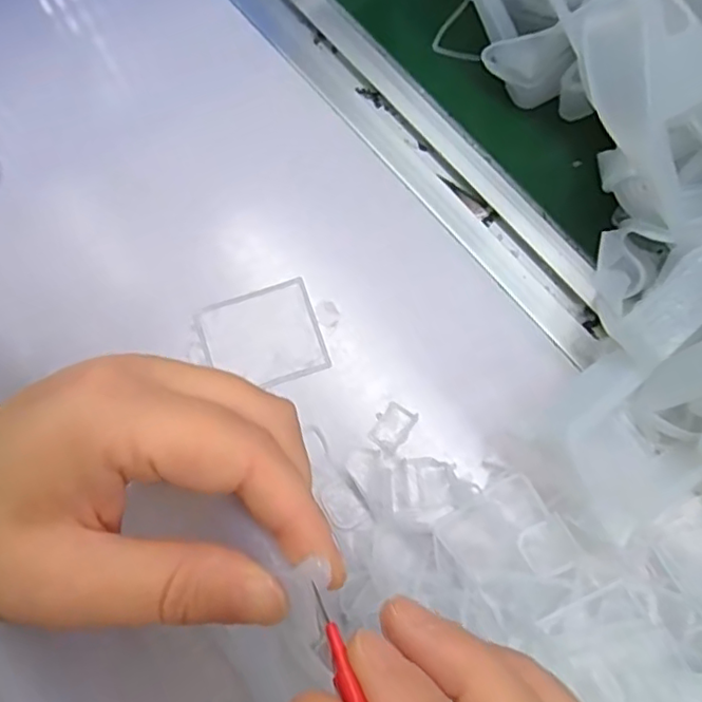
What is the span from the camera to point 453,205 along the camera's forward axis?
0.303 metres

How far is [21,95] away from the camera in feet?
1.285

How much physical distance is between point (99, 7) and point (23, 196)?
0.148 meters

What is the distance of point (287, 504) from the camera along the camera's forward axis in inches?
5.87

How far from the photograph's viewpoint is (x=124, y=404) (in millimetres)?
143

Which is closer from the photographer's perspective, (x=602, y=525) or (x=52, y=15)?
(x=602, y=525)

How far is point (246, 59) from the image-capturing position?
40.1 centimetres

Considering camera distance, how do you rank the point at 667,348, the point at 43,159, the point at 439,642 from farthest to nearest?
1. the point at 43,159
2. the point at 667,348
3. the point at 439,642

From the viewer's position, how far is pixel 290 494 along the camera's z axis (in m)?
0.150

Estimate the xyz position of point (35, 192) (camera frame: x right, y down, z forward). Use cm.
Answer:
(-22.4, -11.2, 44.0)

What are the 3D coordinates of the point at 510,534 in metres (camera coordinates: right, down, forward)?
(0.063, 0.073, 0.249)

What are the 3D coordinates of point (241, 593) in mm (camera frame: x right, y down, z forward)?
(-26, 58, 149)

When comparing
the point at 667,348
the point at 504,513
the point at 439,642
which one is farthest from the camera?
the point at 504,513

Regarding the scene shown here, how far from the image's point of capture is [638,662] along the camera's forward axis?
0.719 ft

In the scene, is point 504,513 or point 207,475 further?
point 504,513

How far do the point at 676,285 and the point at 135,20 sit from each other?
0.336 meters

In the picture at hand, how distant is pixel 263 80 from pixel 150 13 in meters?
0.078

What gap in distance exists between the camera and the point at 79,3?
0.356m

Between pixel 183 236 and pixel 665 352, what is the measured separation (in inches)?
14.17

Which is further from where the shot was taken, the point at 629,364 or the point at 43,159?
the point at 43,159

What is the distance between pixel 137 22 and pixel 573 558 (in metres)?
0.374

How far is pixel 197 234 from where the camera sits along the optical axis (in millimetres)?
477

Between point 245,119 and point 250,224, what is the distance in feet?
0.252
